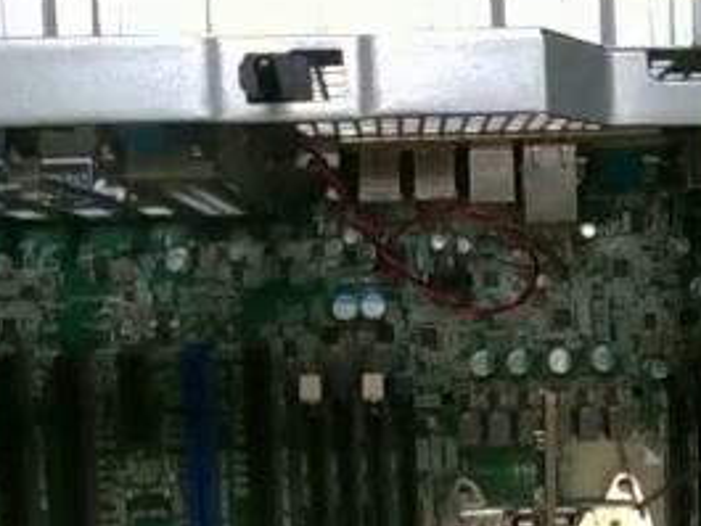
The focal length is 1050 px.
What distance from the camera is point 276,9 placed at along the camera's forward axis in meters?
0.38

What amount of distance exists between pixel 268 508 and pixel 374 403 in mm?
51

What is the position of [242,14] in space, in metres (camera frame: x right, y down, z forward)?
(-0.037, -0.086, 0.382)

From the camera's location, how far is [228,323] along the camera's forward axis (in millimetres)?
362

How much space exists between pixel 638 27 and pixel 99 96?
0.769ft

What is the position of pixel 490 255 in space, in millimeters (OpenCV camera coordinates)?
(49, -2, 359)

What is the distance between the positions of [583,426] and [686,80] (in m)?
0.15

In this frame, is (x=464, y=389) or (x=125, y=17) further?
(x=125, y=17)

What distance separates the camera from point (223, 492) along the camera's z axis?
1.175ft

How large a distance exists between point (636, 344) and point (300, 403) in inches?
4.65

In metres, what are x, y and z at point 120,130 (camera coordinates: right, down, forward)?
(-0.051, -0.029, 0.245)

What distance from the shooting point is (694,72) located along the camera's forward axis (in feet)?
0.77

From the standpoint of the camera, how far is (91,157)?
25.1cm

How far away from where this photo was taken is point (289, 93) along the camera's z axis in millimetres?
210

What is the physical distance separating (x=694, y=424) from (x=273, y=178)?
166 millimetres

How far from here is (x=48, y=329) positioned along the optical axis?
36.4 cm

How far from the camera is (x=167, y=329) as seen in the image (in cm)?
36.3

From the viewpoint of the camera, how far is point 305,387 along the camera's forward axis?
13.39 inches

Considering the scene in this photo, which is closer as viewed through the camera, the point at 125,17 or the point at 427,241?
the point at 427,241

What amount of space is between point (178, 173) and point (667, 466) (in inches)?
7.97
